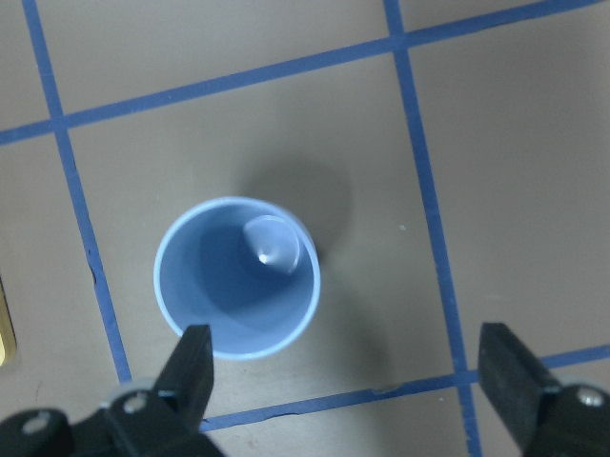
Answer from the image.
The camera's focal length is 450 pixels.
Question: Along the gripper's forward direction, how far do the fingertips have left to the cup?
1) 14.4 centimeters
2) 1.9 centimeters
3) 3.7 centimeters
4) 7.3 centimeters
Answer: 1

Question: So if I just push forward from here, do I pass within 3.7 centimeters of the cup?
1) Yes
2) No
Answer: 2

